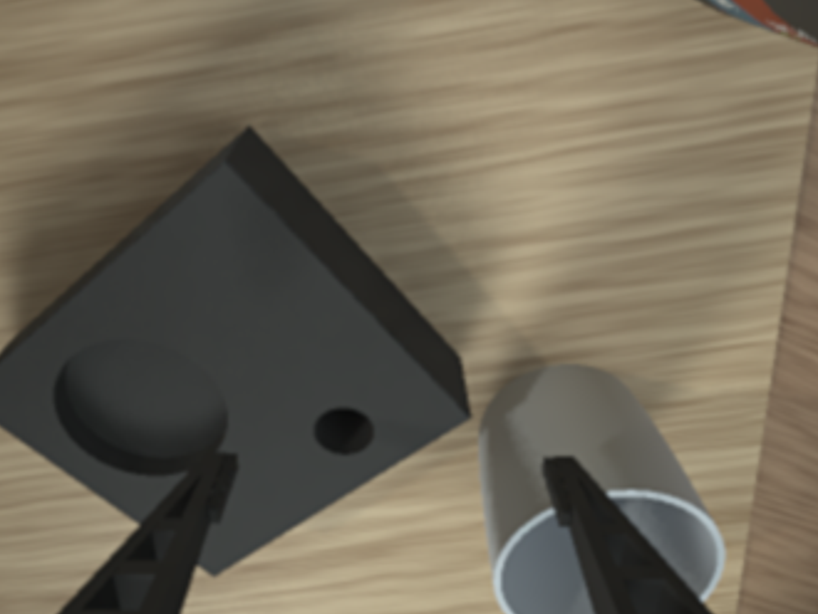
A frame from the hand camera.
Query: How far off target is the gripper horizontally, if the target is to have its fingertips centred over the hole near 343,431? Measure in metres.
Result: ~0.017 m
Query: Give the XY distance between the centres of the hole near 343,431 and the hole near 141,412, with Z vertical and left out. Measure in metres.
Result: ~0.051 m
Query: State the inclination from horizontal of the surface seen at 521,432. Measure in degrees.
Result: ~87°
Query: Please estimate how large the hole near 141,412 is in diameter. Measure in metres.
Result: ~0.044 m
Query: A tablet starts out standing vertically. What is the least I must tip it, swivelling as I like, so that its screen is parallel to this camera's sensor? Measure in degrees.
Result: ~61°
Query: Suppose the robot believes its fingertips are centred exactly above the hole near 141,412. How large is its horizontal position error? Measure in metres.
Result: ~0.063 m
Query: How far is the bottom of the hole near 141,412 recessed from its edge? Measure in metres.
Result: ~0.008 m
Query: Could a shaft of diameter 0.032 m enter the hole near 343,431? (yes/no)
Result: no
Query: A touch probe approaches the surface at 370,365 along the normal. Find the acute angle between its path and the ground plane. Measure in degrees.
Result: ~90°
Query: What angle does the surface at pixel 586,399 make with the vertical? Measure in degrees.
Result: ~4°
